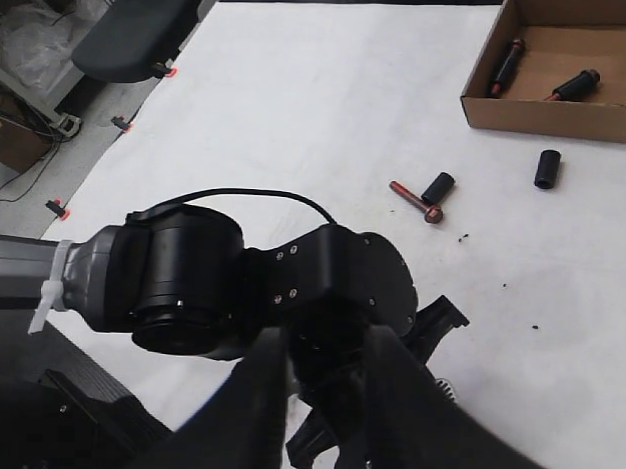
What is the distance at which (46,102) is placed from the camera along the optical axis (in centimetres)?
215.0

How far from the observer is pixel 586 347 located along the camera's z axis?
0.388 meters

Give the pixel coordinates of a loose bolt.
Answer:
(414, 198)

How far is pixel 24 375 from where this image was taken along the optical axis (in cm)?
65.5

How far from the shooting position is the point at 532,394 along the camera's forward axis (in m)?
0.390

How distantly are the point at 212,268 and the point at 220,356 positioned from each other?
0.199 feet

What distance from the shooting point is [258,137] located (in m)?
0.663

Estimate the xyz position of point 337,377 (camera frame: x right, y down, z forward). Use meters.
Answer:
(0.014, 0.080, 0.281)

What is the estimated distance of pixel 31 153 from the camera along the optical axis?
2.241 metres

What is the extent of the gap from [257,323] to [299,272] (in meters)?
0.039

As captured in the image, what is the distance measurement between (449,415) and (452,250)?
40.7 cm

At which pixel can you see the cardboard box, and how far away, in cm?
(547, 117), 46.0 cm

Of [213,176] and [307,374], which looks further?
[213,176]

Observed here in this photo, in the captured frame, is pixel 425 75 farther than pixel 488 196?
Yes

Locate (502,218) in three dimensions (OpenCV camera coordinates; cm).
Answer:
(17.9, -1.5, 46.4)

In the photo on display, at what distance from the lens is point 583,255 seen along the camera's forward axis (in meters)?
0.419

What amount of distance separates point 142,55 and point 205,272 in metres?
1.396

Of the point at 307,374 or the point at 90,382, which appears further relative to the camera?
the point at 90,382

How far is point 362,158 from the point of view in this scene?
1.868ft
